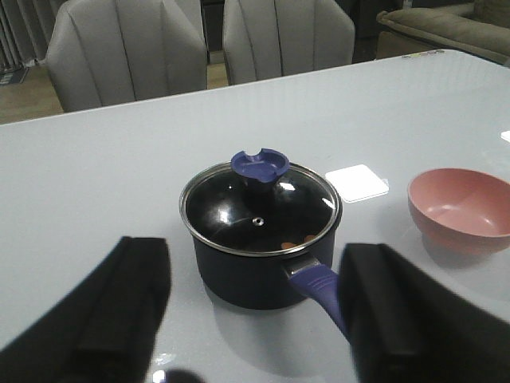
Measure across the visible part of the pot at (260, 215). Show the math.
Real span ≈ 16.2 cm
Opposite edges: (259, 152), (262, 309)
Apparent span = √((262 - 259)² + (309 - 152)²) = 157 px
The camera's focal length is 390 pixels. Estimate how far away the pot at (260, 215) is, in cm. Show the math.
Distance from the camera = focal length · real span / apparent span = 390 · 16.2 / 157 = 40.2 cm
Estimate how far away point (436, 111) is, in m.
0.793
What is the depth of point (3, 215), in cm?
57.0
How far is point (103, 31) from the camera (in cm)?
125.4
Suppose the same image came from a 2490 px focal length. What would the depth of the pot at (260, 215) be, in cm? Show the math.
Distance from the camera = focal length · real span / apparent span = 2490 · 16.2 / 157 = 256.9 cm
